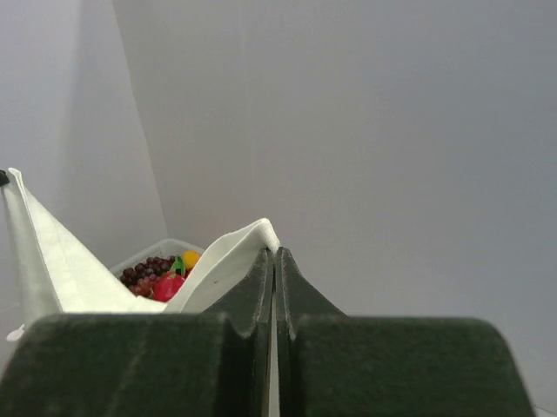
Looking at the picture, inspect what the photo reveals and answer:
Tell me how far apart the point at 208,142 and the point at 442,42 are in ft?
1.883

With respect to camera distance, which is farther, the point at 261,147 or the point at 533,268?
the point at 261,147

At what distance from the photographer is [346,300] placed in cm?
85.3

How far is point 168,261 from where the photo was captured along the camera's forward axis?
3.353ft

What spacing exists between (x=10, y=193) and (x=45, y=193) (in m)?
0.534

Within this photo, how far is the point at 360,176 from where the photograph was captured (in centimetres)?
69.7

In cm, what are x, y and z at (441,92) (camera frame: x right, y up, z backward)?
(26.6, 19.6, -55.4)

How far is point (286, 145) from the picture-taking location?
764 mm

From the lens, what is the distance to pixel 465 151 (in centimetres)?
57.3

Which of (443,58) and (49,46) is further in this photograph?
(49,46)

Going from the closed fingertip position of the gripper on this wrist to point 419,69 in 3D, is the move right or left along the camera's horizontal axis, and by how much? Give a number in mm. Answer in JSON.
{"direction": "right", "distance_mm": 232}

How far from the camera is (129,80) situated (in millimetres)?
928

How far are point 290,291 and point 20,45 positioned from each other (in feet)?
2.960

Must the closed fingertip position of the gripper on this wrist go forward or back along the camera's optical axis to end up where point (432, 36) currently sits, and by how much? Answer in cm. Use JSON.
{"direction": "forward", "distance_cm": 38.0}

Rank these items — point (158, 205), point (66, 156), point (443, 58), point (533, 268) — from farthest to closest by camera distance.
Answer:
point (158, 205) → point (66, 156) → point (533, 268) → point (443, 58)

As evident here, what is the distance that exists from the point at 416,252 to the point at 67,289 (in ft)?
2.002

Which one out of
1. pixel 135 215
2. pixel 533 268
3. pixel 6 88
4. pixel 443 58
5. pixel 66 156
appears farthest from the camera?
pixel 135 215

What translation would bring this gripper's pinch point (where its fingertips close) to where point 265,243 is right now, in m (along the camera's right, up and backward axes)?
(-0.005, 0.005, -0.004)

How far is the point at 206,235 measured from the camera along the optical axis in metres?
1.056

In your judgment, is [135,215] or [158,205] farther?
[158,205]

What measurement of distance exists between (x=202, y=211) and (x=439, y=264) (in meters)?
0.654

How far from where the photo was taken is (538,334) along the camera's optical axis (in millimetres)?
633

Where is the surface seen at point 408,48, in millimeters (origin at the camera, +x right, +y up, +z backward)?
(212, 269, -554)

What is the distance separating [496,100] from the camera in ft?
1.701

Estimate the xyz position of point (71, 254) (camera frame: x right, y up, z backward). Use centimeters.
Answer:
(-22.2, -4.5, -36.4)

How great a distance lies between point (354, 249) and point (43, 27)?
84.0 cm

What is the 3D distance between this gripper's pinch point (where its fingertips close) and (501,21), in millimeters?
540
